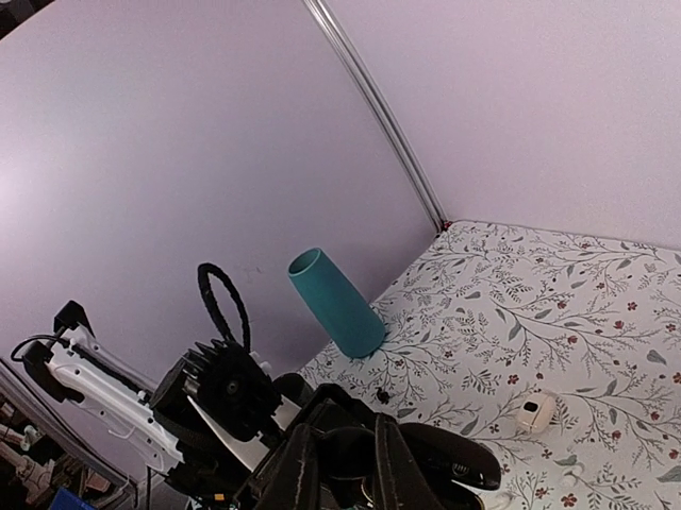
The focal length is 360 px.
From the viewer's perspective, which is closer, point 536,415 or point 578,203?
point 536,415

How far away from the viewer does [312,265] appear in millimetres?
583

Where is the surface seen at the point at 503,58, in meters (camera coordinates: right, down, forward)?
(0.261, -0.314, 0.489)

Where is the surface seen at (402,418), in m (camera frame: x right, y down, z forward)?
(0.091, 0.249, 0.504)

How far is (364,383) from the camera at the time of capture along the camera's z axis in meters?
0.608

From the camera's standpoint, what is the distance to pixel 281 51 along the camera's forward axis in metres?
0.686

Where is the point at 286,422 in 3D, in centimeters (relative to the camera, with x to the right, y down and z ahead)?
(-3.4, 10.5, 20.6)

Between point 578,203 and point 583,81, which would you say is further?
point 578,203

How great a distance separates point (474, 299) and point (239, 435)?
55.1cm

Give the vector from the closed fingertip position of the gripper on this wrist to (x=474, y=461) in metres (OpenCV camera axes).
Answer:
(0.049, 0.028, 0.024)

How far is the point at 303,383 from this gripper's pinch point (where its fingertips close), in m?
0.494

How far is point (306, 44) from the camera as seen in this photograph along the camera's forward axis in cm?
71.1

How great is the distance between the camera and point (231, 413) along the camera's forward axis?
0.521 ft

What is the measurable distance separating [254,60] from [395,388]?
2.242 ft

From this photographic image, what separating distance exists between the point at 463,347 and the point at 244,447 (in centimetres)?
44.7

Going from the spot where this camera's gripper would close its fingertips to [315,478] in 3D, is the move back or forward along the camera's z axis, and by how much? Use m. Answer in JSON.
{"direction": "back", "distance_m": 0.027}

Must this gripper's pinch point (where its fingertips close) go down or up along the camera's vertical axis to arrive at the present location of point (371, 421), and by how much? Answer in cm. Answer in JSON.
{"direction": "down", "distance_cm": 5.4}

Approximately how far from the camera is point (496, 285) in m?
0.623

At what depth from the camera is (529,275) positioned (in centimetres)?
59.0

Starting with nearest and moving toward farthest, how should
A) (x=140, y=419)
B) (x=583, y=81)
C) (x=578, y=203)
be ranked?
(x=140, y=419) < (x=583, y=81) < (x=578, y=203)

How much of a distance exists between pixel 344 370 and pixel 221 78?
0.622m

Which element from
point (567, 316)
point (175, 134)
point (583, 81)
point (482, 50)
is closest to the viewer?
point (583, 81)

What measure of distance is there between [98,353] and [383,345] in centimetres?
48.9

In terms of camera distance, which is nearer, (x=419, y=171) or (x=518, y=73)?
(x=518, y=73)

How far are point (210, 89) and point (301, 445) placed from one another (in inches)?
27.99

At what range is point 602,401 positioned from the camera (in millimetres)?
341

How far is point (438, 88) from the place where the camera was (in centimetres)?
64.4
